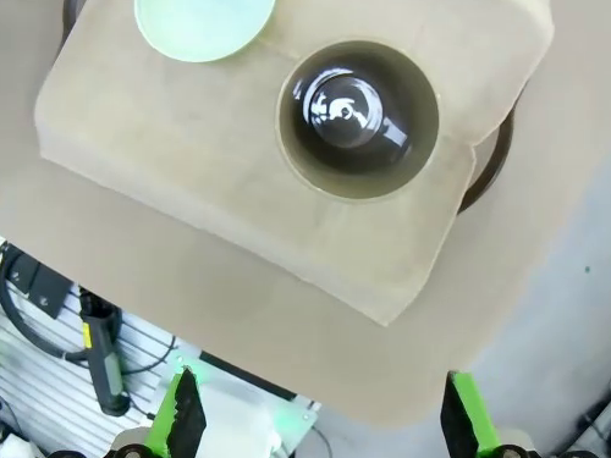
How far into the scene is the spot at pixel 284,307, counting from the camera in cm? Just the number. 43.5
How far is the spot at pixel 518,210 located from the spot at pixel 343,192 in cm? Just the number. 23.4
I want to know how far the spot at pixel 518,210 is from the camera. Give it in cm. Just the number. 39.2
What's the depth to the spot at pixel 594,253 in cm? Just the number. 133.4
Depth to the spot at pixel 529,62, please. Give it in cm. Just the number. 33.2
